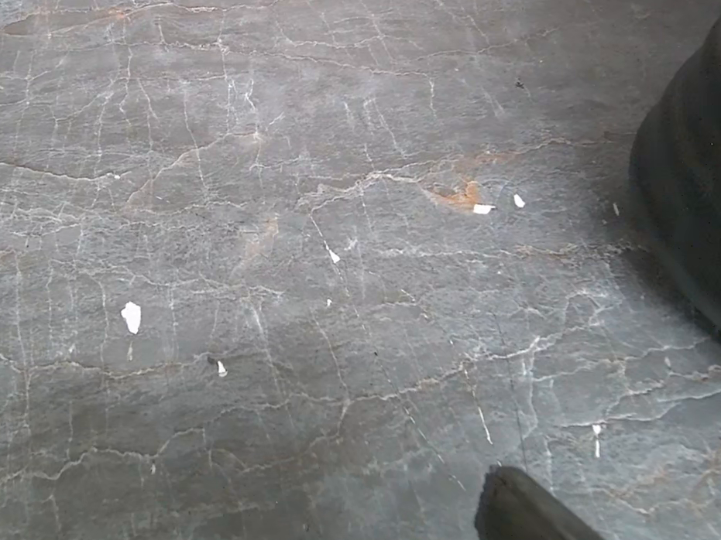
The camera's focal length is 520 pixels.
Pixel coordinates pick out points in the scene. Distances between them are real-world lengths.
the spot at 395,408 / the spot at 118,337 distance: 8.7 centimetres
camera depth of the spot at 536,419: 17.1 centimetres
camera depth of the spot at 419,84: 23.5 centimetres
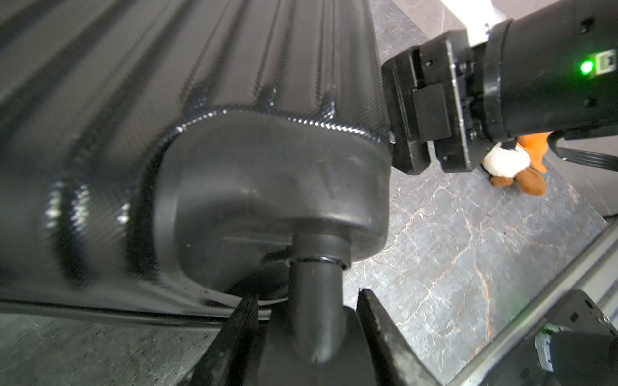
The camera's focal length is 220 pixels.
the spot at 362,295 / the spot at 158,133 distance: 9.2 centimetres
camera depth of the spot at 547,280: 30.9 centimetres
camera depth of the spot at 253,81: 6.6 centimetres
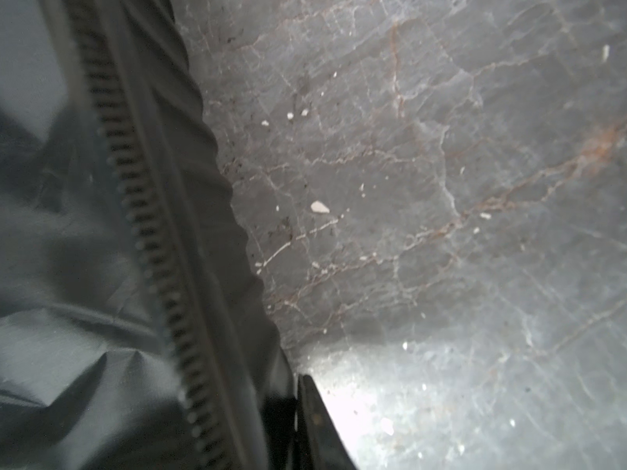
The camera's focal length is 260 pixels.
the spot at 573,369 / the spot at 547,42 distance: 13.4 centimetres
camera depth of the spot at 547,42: 12.9 centimetres
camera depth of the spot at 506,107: 13.0 centimetres
